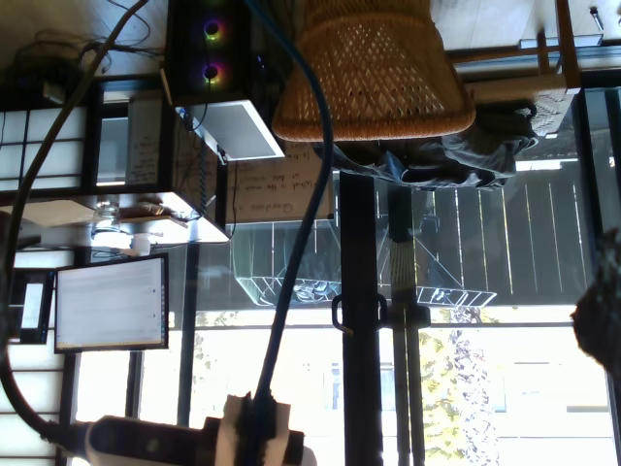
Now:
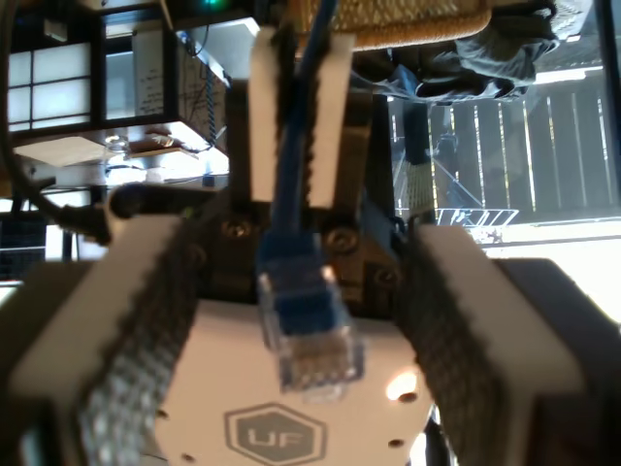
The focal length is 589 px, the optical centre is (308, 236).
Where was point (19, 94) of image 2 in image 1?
[11, 151]
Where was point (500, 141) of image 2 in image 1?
[479, 225]
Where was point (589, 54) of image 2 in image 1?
[565, 147]
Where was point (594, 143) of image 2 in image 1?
[569, 231]
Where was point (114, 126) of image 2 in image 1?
[106, 193]
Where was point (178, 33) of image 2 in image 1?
[176, 108]
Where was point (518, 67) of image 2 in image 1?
[499, 161]
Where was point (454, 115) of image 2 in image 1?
[436, 198]
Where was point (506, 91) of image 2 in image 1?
[487, 182]
